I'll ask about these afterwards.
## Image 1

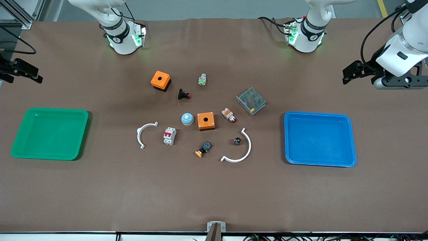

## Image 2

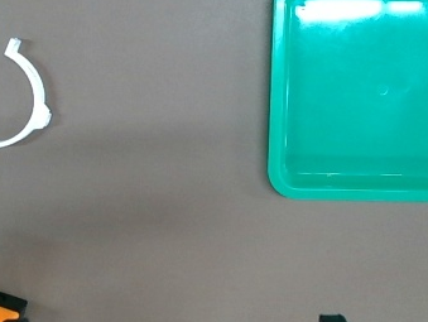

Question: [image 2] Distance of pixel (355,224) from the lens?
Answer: The distance between the lens and pixel (355,224) is 62 cm.

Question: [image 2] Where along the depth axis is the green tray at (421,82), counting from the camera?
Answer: From the lens, the green tray at (421,82) is about 58 cm away.

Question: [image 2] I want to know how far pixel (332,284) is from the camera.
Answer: The image puts pixel (332,284) at a depth of 64 cm.

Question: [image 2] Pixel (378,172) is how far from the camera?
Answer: The camera's distance to pixel (378,172) comes out to 61 cm.

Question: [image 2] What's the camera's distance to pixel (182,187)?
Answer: Seen from the camera, pixel (182,187) lies at a depth of 62 cm.

